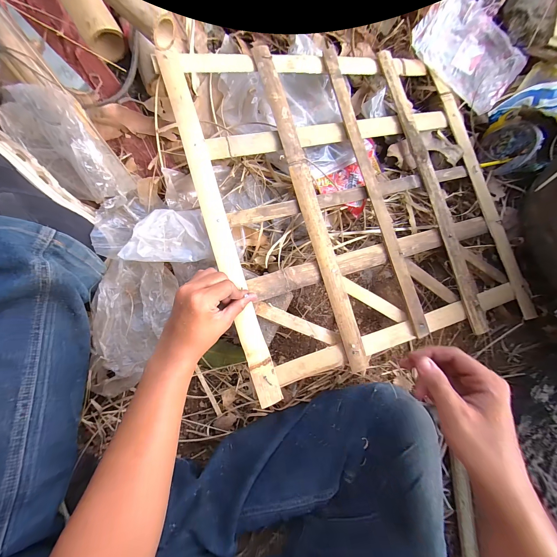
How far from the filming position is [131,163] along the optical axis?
414 mm

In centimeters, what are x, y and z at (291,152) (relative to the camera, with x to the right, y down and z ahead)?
(2.1, -19.2, 38.4)

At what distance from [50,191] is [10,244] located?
0.335 ft

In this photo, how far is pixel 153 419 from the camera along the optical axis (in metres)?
0.262

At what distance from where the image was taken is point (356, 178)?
0.434m

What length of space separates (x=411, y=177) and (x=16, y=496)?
2.161 feet

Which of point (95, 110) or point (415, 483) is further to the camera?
point (95, 110)

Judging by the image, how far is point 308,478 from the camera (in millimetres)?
331

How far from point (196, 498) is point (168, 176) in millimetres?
475

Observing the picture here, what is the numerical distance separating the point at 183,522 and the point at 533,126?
86.7cm

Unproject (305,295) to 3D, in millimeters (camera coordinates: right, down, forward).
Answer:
(47, 29, 440)

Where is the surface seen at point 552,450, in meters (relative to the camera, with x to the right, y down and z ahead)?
(0.398, 0.251, 0.366)

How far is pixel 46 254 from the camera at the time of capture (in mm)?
305

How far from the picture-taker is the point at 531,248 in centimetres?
43.1

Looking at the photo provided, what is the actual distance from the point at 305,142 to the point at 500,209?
427 millimetres

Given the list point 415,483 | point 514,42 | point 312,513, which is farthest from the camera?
point 514,42

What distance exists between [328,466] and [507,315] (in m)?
0.429

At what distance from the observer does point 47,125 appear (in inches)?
13.06

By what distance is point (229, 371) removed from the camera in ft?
1.377

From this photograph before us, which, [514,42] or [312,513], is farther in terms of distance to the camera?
[514,42]

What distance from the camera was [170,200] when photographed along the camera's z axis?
390 mm

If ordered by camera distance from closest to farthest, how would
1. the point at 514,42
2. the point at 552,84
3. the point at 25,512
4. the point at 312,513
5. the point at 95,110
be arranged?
1. the point at 25,512
2. the point at 312,513
3. the point at 95,110
4. the point at 552,84
5. the point at 514,42

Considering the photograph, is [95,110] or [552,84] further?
[552,84]
